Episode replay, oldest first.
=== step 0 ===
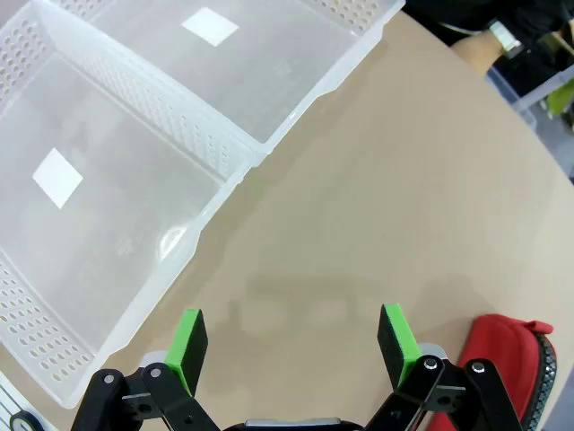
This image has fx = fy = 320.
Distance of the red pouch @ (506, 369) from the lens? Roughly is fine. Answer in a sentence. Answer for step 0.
The depth is 21 cm.

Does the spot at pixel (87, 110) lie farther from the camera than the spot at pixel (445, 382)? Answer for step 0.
Yes.

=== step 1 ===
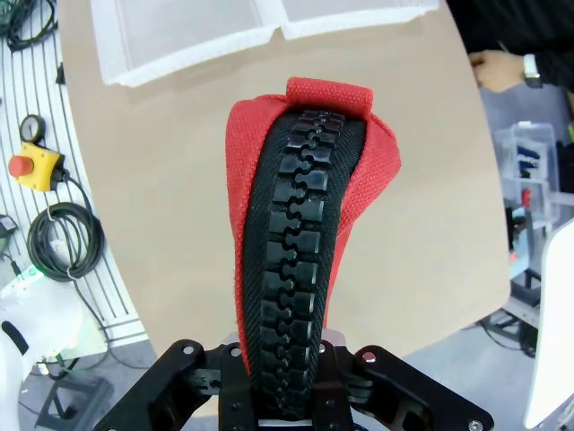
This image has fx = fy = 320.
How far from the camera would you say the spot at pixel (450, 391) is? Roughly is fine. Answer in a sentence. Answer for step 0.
The spot at pixel (450, 391) sits about 8 cm away.

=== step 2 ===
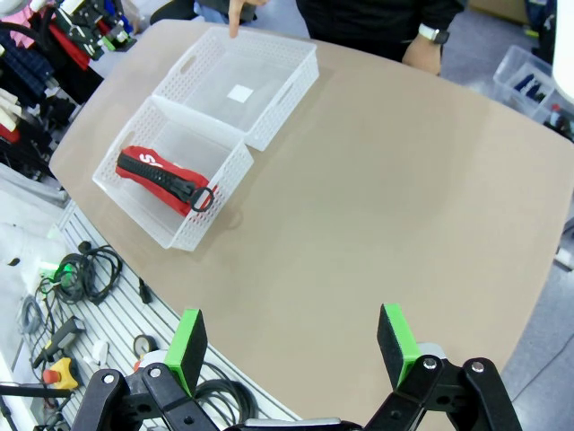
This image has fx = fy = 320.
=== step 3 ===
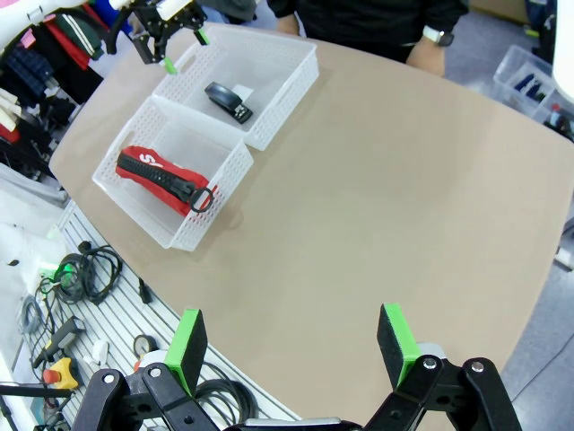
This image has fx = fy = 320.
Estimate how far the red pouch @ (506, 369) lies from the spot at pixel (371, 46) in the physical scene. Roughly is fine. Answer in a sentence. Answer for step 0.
My estimate is 29 cm.

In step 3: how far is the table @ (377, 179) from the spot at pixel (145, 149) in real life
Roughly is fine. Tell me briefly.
roughly 44 cm

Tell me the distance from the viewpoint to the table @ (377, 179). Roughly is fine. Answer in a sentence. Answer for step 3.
It's 48 cm away.

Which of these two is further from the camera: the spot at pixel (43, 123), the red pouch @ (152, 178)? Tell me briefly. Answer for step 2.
Looks like the spot at pixel (43, 123).

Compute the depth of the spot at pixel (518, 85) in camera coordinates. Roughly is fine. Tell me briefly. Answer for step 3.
About 130 cm from the camera.

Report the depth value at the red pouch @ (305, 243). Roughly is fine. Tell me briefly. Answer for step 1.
Maybe 7 cm.

